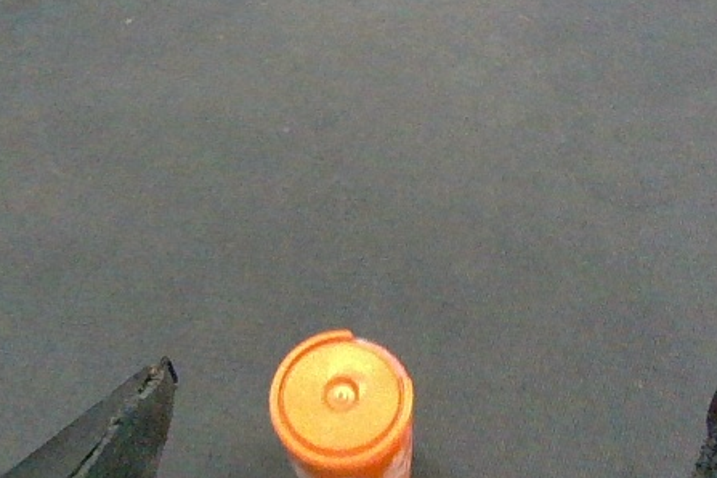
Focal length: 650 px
Along the gripper's own axes, the orange cap is offset from the fingertips by 0.016 meters to the left, 0.076 meters down and 0.075 meters forward.
